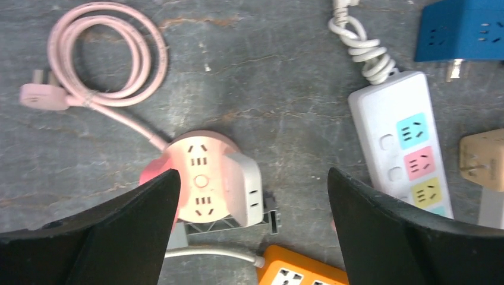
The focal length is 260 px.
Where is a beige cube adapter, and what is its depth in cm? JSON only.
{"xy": [482, 145], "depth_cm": 29.6}
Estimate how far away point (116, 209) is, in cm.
8.9
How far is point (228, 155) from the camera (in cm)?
24.6
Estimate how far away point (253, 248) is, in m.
0.336
